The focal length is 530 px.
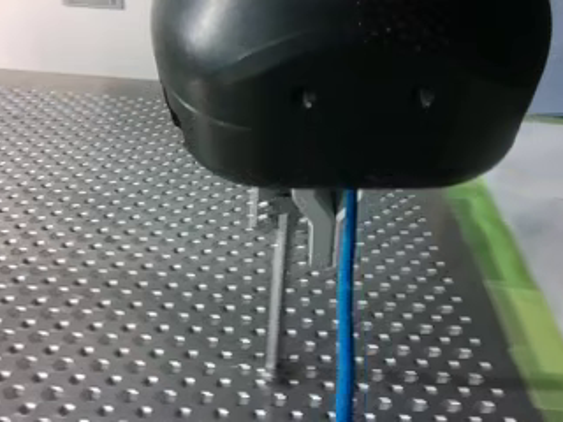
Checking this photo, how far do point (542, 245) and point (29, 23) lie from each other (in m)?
0.917

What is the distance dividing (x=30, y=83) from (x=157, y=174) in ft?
0.868

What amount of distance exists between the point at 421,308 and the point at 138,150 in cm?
31.3

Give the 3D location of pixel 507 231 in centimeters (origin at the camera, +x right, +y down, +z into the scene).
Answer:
(19.6, 1.8, 46.1)

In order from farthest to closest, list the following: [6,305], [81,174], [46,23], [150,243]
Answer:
[46,23] > [81,174] > [150,243] > [6,305]

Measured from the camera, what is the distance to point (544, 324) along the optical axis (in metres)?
0.364

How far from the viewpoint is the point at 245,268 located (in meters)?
0.389

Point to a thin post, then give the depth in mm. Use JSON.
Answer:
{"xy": [275, 291], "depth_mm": 276}

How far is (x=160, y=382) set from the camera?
29.9cm

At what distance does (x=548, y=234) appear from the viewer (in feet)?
1.530

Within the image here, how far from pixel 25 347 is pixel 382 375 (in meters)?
0.210

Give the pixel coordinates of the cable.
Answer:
(345, 334)

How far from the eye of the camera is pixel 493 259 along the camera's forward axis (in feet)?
1.390

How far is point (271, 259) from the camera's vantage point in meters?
0.401

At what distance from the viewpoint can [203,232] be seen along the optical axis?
0.422m

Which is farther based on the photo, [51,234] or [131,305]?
[51,234]

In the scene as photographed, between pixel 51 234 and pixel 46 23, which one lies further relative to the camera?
pixel 46 23

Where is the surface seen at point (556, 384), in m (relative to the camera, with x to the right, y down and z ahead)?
(0.167, 0.105, 0.320)

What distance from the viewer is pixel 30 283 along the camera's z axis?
358 millimetres
